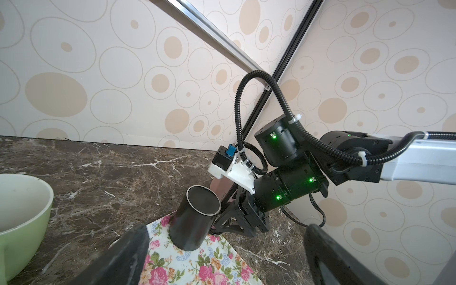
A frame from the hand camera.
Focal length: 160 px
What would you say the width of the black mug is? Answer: 3 inches.
